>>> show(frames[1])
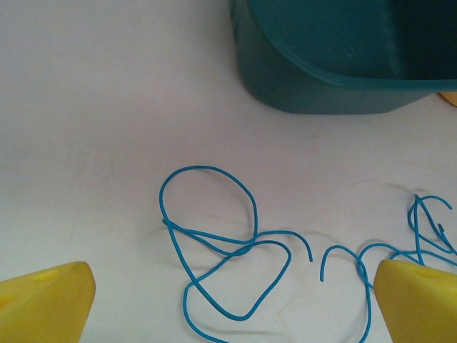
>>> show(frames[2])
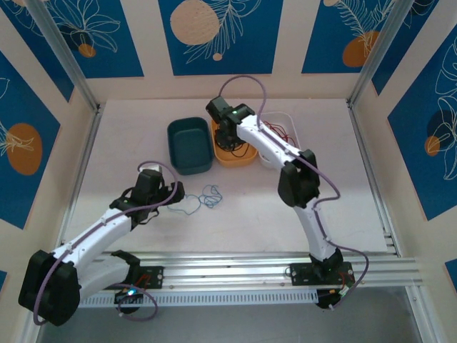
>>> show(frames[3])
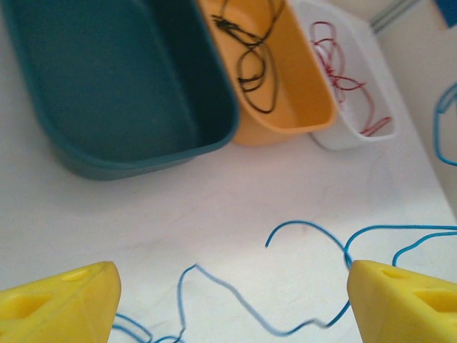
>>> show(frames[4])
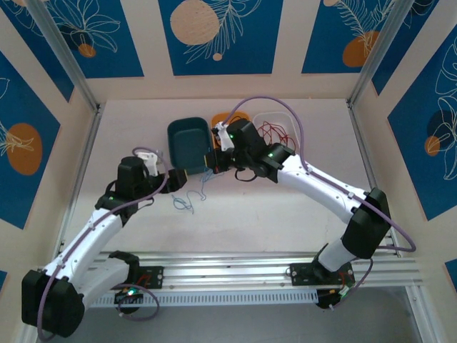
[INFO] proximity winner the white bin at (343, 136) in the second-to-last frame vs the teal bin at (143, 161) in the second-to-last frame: The teal bin
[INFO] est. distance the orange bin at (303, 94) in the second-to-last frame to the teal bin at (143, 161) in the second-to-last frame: 27.6 centimeters
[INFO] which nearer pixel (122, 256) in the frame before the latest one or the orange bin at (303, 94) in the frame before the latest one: Pixel (122, 256) in the frame before the latest one
